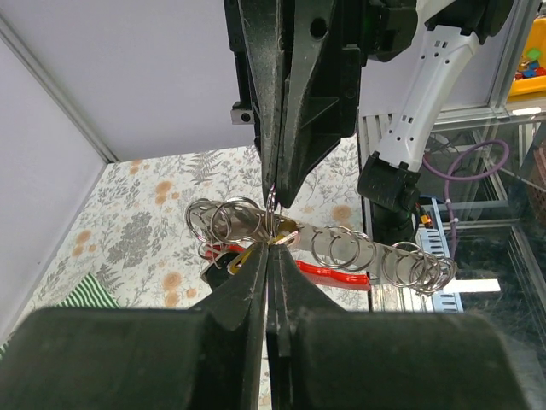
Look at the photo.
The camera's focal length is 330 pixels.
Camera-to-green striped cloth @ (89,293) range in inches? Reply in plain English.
Roughly 25.9 in.
